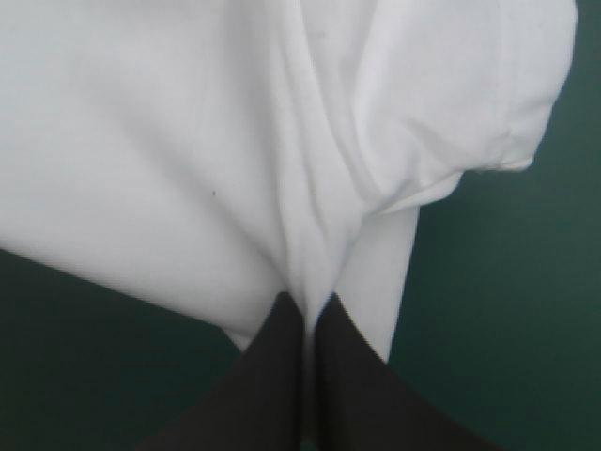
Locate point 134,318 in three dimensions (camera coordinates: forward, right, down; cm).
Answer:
(23.4, -8.3, 5.8)

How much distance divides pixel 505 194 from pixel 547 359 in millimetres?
77

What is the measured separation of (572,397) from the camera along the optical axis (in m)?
0.209

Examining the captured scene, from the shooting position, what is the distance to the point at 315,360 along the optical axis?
10.2cm

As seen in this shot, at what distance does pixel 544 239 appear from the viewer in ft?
0.658

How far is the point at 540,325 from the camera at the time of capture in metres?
0.207

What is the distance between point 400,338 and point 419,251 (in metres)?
0.044

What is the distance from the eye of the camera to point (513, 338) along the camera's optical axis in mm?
210

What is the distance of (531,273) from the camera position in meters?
0.204

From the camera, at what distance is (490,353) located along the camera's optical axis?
21.3 cm

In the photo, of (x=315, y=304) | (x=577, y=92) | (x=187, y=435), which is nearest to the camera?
(x=187, y=435)

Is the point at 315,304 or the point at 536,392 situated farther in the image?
the point at 536,392

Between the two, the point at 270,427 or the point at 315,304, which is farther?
the point at 315,304

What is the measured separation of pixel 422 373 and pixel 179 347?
0.118 meters

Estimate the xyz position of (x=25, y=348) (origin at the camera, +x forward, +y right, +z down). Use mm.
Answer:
(251, -147, 77)

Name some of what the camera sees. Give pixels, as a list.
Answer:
- sleeve (469, 104)

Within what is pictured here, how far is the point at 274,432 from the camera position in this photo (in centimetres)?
6.3

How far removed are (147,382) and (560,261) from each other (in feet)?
0.670
